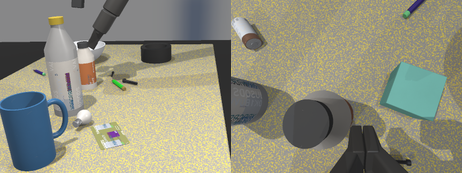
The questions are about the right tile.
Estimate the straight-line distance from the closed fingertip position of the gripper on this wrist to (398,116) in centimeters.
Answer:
11.9

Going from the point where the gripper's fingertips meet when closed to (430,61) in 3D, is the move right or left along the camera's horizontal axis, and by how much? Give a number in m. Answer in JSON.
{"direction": "right", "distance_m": 0.120}

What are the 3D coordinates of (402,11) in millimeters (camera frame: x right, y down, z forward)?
(94, -127, 225)

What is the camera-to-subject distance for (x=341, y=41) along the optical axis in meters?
0.226

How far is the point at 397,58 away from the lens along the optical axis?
0.213m

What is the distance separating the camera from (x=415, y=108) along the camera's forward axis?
0.485 feet

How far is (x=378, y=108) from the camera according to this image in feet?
0.665

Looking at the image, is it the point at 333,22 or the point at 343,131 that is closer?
the point at 343,131

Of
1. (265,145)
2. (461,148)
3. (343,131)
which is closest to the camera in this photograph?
(343,131)

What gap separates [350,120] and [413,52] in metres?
0.162

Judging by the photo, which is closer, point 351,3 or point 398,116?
point 398,116

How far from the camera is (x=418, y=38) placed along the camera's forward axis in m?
0.215

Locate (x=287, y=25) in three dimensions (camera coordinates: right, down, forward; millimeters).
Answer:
(-106, -110, 240)

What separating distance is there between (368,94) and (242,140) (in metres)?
0.213

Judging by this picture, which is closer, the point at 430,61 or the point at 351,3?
the point at 430,61

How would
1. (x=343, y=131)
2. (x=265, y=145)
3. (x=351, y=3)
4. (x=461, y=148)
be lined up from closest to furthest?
(x=343, y=131) < (x=461, y=148) < (x=265, y=145) < (x=351, y=3)

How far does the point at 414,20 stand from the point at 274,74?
25.1 centimetres

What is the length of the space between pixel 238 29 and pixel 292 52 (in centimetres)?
9.0

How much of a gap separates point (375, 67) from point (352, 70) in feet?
0.122

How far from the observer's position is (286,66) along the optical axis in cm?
22.7

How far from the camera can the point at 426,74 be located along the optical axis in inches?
6.02

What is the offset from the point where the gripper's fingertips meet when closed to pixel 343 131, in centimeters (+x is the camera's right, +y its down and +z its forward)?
(-1.4, -0.1, 1.1)

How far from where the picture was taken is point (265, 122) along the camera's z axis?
0.702 ft

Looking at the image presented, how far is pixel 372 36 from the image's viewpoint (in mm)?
223

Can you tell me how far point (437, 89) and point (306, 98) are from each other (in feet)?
0.461

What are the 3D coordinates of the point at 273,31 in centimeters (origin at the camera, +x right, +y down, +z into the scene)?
(-13.2, -10.0, 24.0)

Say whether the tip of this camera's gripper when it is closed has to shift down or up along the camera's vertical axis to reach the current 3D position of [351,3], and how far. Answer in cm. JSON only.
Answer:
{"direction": "up", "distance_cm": 18.5}
